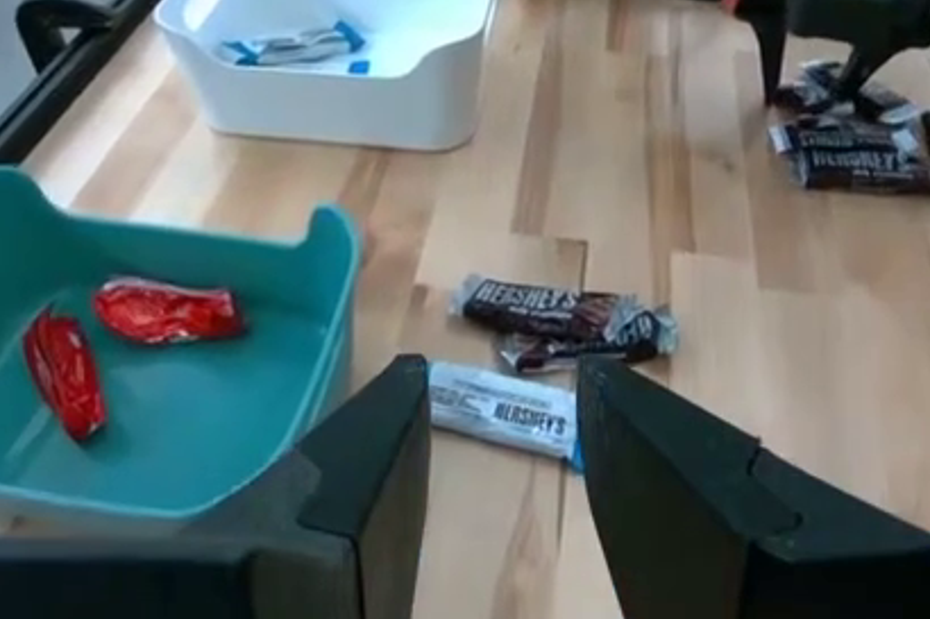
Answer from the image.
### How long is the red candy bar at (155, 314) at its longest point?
approximately 7.6 cm

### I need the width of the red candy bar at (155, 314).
approximately 2.7 cm

